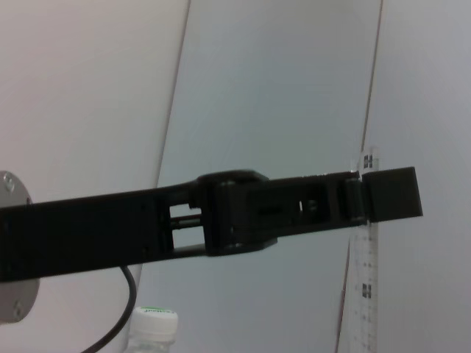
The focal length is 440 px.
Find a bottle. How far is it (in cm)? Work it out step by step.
Position in the image: (152, 331)
Opposite edges: (130, 328), (175, 335)
Apparent span = √((175 − 130)² + (335 − 328)²) = 46 px
True span ≈ 3.0 cm
Distance = focal length × true span ÷ apparent span = 440 × 3.0 ÷ 46 = 28.7 cm
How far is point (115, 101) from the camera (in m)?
0.764
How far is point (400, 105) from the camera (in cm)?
51.8
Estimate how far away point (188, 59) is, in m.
0.836
